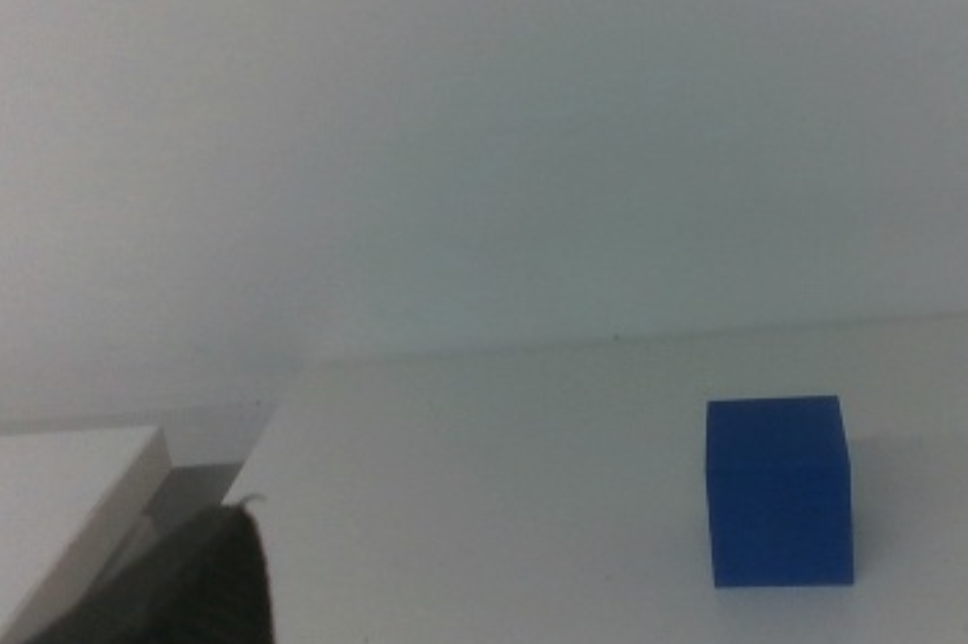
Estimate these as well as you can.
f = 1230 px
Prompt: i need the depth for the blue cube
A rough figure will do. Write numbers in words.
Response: forty-three centimetres

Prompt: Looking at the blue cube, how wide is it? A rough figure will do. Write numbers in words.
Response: five centimetres

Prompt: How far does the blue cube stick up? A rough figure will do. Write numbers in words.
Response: five centimetres

